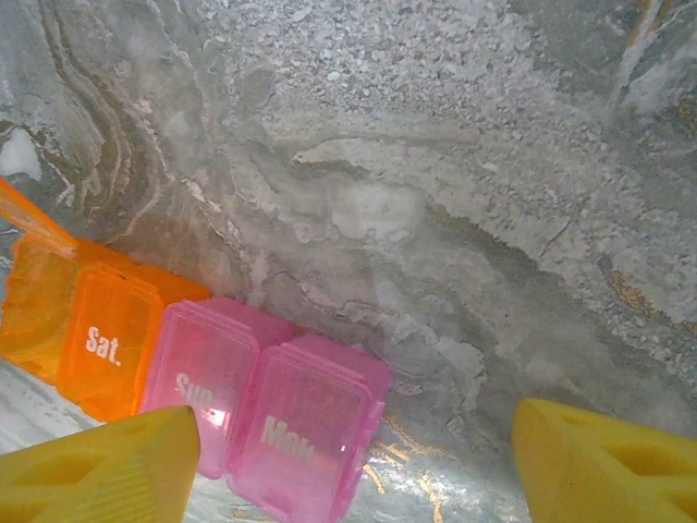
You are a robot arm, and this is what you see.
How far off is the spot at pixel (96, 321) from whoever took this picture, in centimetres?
Around 11.3 cm.

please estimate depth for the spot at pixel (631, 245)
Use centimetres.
Around 9.4 cm.

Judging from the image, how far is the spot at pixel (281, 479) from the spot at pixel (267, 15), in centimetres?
Around 12.3 cm.

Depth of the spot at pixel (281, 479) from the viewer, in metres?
Around 0.098 m.

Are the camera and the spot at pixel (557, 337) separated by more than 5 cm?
Yes.

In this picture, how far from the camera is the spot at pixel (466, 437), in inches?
Around 4.2 in.

